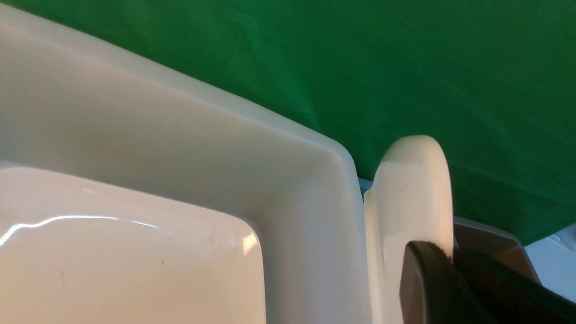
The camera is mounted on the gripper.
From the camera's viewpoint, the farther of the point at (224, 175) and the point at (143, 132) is the point at (224, 175).
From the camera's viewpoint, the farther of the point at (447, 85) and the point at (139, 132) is the point at (447, 85).
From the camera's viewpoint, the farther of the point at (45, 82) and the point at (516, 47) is the point at (516, 47).
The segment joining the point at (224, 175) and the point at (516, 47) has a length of 12.3 in.
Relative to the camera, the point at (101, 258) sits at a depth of 12.5 in.
